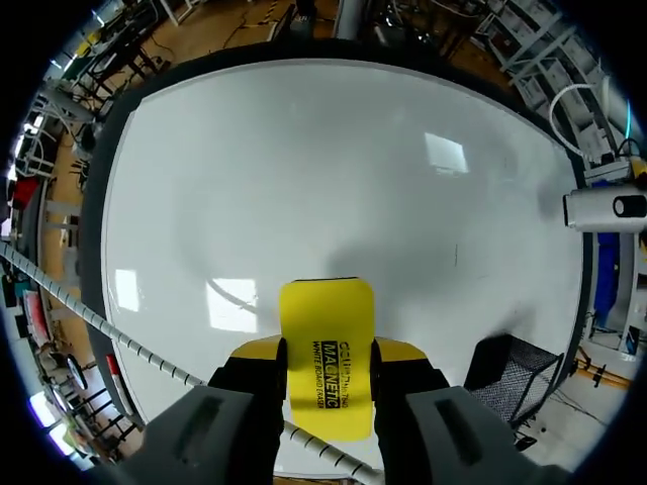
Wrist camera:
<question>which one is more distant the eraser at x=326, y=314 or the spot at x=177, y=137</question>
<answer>the spot at x=177, y=137</answer>
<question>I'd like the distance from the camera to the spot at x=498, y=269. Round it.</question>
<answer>0.19m</answer>
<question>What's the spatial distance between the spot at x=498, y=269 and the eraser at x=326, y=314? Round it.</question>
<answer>0.22m</answer>
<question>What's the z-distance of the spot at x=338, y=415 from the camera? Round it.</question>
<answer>0.09m</answer>
